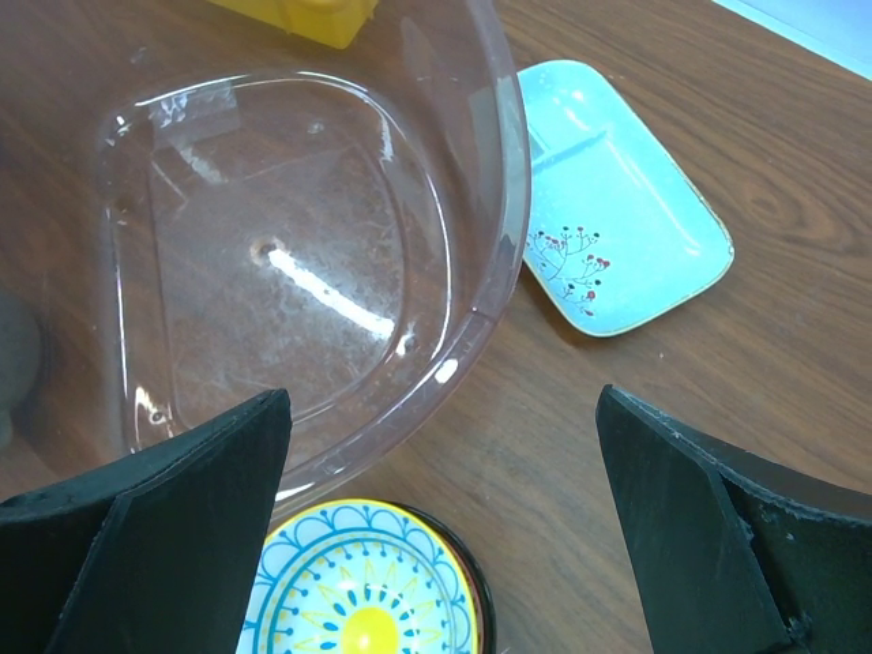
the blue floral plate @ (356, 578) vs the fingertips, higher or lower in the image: lower
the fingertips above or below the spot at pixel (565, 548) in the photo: above
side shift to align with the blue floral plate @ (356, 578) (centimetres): left 5
